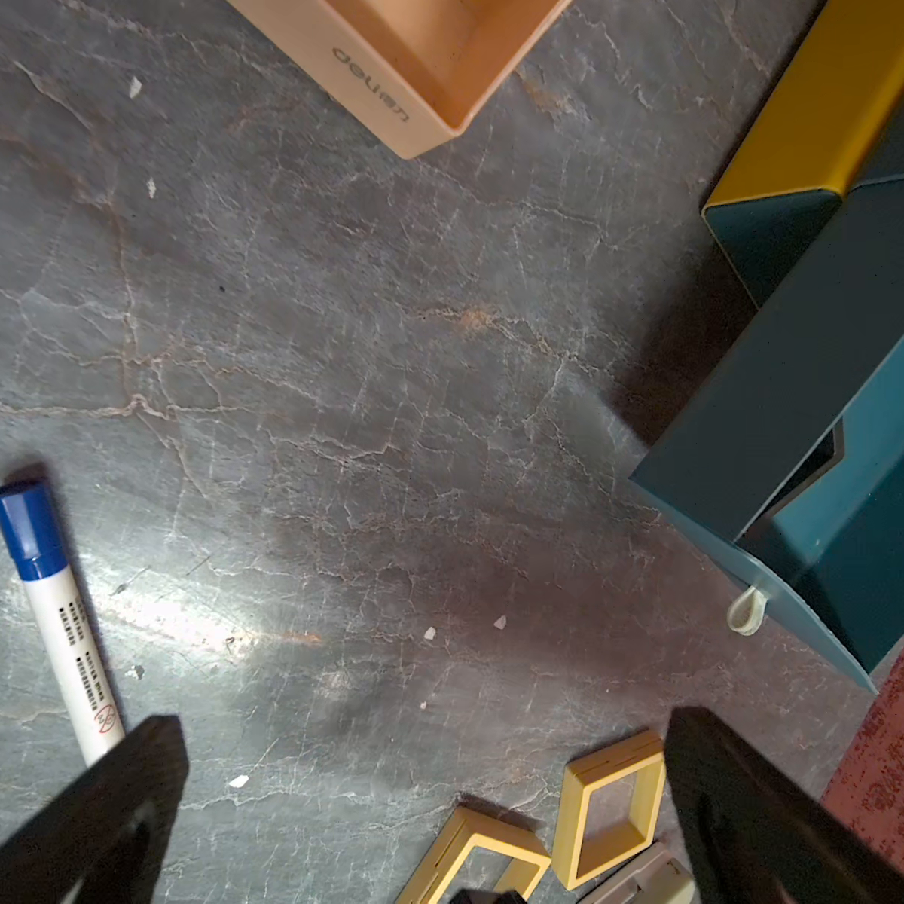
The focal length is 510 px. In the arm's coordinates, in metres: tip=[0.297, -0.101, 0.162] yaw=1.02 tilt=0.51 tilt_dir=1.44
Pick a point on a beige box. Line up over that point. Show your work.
Beige box: pixel (459, 51)
Spot straight below the gripper: (271, 485)
Gap right in the image: about 0.090 m
Gap up in the image: about 0.168 m
Image right, in the arm's axes = (cos(yaw), sin(yaw)) = (cos(1.02), sin(1.02)) = (0.523, 0.852)
Image up, in the arm's axes = (-sin(yaw), cos(yaw)) = (-0.852, 0.523)
Move = gap right * image right + gap up * image up = 0.090 * (0.523, 0.852) + 0.168 * (-0.852, 0.523) = (-0.096, 0.165) m
Goal = tip + move = (0.297, -0.101) + (-0.096, 0.165) = (0.201, 0.064) m
Length of the move = sqrt((-0.096)^2 + 0.165^2) = 0.191 m
Lined up before moving (within 0.02 m)? 0.191 >= 0.02, so no
